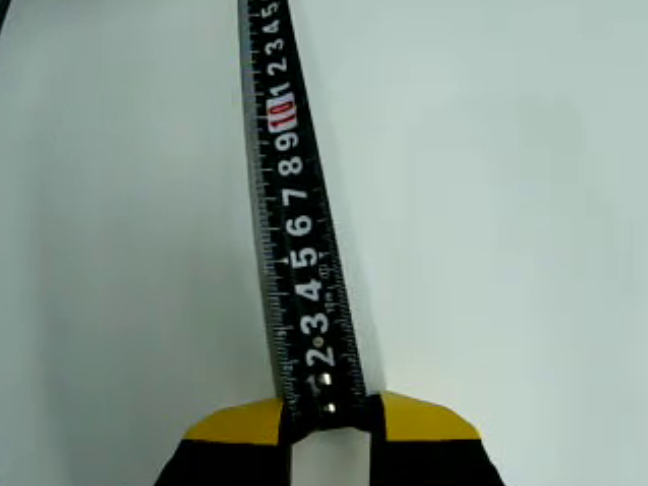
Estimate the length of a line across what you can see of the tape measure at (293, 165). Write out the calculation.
Physical size ≈ 2.2 cm
Edges: (251, 174), (319, 161)
Size in pixels = √((319 - 251)² + (174 - 161)²) = 69 px
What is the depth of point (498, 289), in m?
0.133
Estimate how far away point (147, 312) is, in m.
0.133
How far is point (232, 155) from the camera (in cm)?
14.9
